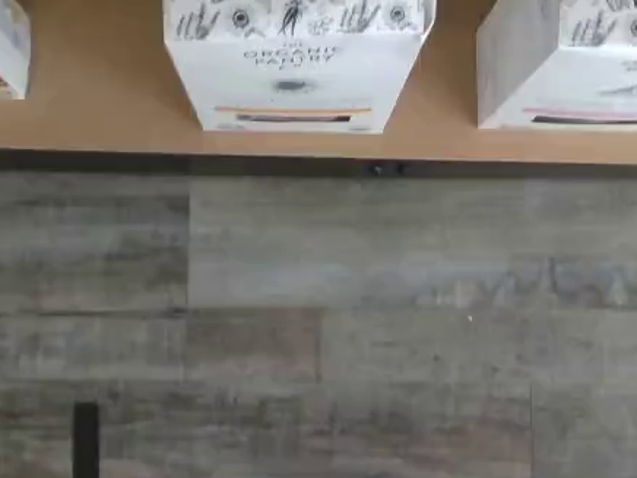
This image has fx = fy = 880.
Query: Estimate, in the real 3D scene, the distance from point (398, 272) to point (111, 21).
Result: The segment joining point (398, 272) and point (111, 21) has a length of 26.5 cm.
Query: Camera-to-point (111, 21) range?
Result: The photo places point (111, 21) at a depth of 58.5 cm.
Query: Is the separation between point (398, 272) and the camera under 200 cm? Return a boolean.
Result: True
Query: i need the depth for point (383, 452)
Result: The photo places point (383, 452) at a depth of 62.6 cm.
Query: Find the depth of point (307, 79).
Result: The camera sees point (307, 79) at a depth of 45.6 cm.
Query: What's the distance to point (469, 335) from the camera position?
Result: Point (469, 335) appears at a camera distance of 63.8 cm.
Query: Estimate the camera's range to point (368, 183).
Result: Point (368, 183) lies at roughly 65.2 cm from the camera.
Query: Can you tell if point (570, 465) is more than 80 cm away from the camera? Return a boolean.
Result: False
